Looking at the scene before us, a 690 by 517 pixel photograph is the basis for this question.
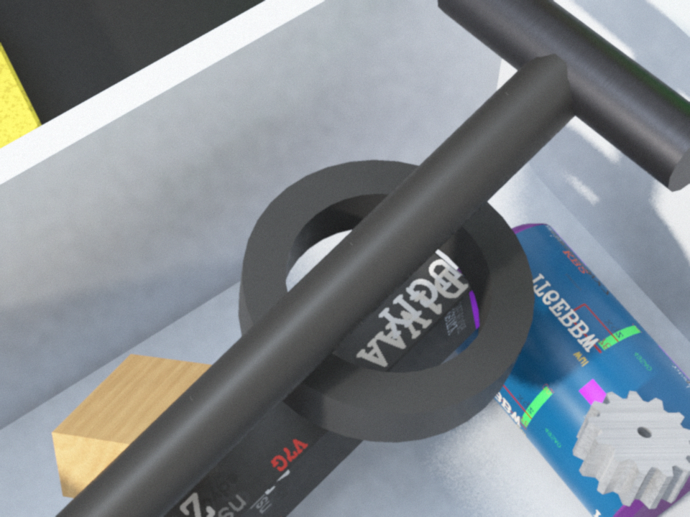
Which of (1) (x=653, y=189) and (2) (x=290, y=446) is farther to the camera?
(1) (x=653, y=189)

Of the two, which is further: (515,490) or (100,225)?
(515,490)

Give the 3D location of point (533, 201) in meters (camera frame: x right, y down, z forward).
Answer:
(0.089, -0.027, 0.681)

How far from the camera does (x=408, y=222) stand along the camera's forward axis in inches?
18.79

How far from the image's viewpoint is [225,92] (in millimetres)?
533

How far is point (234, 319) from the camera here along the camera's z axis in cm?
65.1

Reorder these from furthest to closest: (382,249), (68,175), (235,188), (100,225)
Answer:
(235,188) > (100,225) > (68,175) > (382,249)

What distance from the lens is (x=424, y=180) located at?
0.48 metres

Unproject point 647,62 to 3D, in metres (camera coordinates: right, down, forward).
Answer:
(0.116, -0.075, 0.552)

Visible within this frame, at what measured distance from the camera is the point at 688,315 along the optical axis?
0.63 meters

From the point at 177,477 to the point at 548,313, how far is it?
0.18 m

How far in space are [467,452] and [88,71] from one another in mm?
271

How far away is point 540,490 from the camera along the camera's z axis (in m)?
0.61

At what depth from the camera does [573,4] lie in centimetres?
57.5

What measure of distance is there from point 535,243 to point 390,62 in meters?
0.10

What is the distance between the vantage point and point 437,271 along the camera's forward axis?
1.848 feet

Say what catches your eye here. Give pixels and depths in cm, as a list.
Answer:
- gear (635, 449): 52.1 cm

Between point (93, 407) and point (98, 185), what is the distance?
0.08 m
